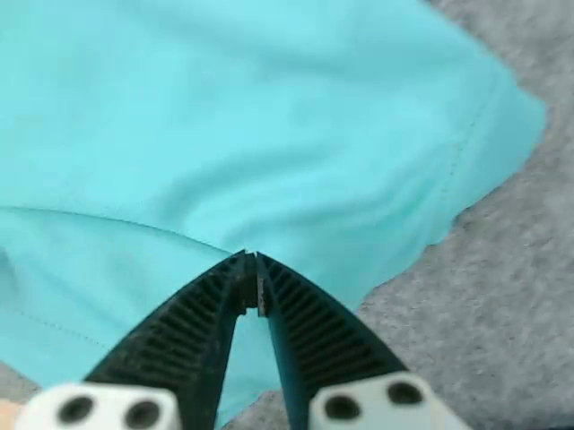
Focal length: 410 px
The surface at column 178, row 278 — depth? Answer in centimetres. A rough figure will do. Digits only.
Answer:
16
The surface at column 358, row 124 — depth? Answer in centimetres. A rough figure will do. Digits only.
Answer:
16
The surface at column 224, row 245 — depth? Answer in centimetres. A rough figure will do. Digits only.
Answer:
16
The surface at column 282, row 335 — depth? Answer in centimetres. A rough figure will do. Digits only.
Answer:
10
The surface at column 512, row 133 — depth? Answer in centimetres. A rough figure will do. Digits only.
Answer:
16
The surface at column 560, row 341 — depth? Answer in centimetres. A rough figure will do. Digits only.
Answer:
20
